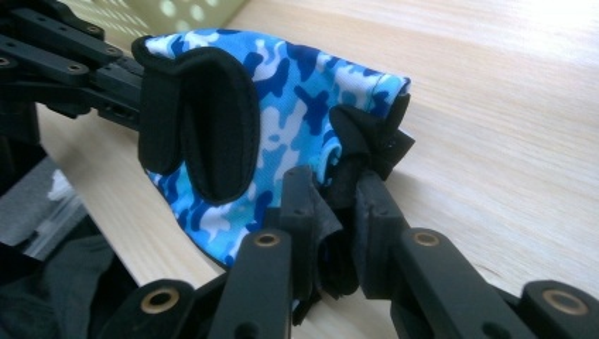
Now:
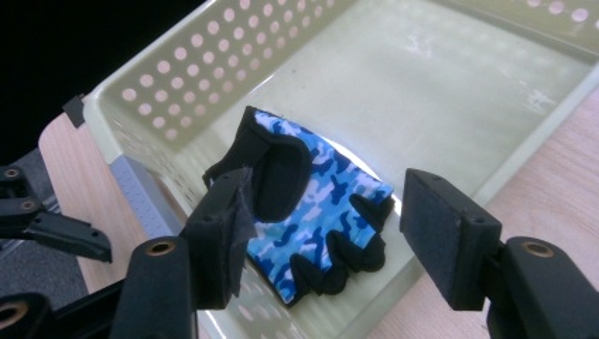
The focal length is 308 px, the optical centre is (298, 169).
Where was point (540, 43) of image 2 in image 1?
out of view
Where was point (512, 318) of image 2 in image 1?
on the gripper
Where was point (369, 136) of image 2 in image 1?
out of view
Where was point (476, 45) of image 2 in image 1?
out of view
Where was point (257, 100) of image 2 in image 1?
out of view
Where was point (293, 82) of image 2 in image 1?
out of view
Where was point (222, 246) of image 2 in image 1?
on the gripper
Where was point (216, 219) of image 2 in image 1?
on the gripper
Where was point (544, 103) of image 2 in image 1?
out of view
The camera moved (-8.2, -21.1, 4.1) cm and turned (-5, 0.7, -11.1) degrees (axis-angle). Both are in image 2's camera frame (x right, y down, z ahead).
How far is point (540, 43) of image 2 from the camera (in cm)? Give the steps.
Same point in image 1: out of view, so can't triangulate
Depth ≈ 22.3 cm
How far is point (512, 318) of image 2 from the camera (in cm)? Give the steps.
Same point in image 1: it moves with the camera, so can't triangulate
Depth ≈ 6.2 cm
